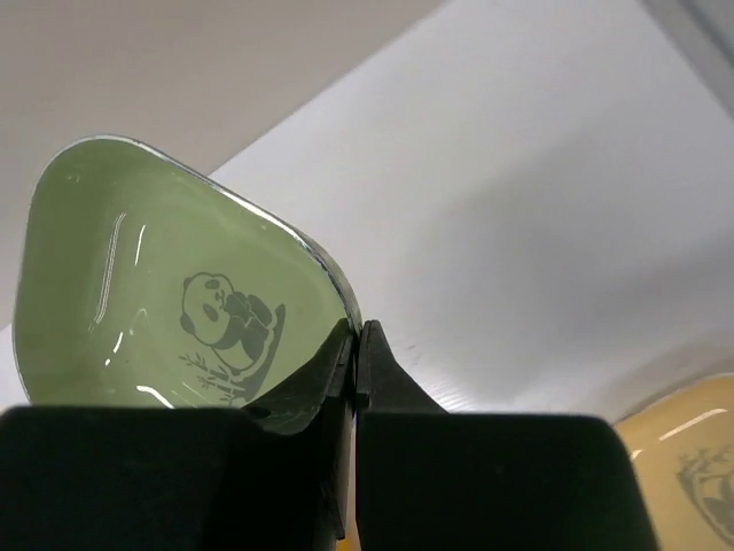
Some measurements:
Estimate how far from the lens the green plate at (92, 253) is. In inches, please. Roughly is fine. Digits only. 7
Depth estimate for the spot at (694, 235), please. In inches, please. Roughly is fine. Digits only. 13
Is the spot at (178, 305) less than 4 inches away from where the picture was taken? no
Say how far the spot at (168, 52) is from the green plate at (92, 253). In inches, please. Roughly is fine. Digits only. 10
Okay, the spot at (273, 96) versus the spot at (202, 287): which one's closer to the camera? spot at (202, 287)
